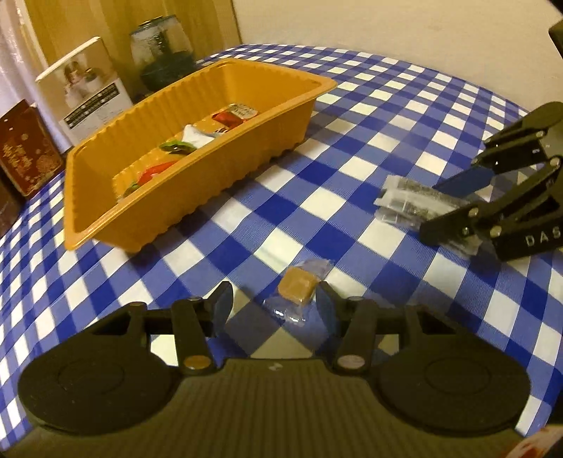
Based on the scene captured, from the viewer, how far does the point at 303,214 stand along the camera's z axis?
210 millimetres

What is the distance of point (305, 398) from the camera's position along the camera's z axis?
48 mm

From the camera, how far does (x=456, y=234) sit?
13.9 centimetres

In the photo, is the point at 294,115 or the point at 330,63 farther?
the point at 330,63

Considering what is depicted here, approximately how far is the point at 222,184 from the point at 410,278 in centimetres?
17.4

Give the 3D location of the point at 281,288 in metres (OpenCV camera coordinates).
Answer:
(0.005, 0.041, 0.163)

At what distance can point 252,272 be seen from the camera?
18.7cm

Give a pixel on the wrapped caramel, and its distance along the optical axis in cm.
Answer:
[296,289], 15.9 cm

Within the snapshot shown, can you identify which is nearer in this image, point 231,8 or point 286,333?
point 286,333

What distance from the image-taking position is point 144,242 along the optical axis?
0.700 ft

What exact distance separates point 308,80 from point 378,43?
338mm

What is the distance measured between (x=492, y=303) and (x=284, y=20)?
0.682 meters

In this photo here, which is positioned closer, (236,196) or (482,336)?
(482,336)

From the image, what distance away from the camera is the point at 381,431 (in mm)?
36

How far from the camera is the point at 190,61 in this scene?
458 millimetres

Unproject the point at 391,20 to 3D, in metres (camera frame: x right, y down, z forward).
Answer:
(0.225, -0.390, 0.355)

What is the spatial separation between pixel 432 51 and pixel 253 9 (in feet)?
1.531

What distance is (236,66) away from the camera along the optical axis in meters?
0.316
